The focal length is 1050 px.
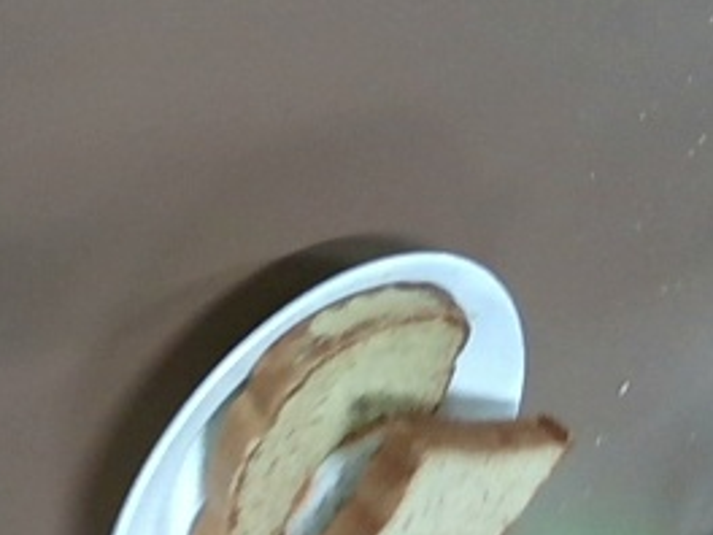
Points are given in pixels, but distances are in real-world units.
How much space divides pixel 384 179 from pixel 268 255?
0.06 meters

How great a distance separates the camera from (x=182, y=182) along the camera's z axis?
338 millimetres

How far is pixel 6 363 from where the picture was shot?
315mm

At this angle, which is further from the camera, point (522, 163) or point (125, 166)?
point (522, 163)

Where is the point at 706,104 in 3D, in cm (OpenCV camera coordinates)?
(17.5, -8.2, 56.4)

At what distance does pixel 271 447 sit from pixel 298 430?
14mm

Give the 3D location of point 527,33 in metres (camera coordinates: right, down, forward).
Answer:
(0.066, -0.092, 0.435)

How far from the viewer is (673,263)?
2.037 feet

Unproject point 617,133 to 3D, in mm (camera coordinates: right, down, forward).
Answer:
(120, -62, 516)

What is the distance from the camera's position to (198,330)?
37.1 centimetres

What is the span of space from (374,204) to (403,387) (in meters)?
0.07

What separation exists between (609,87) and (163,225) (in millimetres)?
242

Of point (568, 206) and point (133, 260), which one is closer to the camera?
point (133, 260)

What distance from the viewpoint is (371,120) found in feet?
1.28

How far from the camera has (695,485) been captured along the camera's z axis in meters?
0.82

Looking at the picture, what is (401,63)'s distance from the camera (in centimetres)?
38.9

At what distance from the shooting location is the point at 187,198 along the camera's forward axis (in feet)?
1.12

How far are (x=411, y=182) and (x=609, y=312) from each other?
212 millimetres

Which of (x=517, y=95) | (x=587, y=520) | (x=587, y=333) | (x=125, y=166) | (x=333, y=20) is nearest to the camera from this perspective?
(x=125, y=166)

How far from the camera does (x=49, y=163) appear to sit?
0.980 ft

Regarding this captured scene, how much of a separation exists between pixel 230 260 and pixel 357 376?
6.4 cm

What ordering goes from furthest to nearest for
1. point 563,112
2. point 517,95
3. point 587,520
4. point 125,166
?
1. point 587,520
2. point 563,112
3. point 517,95
4. point 125,166

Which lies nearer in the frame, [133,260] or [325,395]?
[133,260]
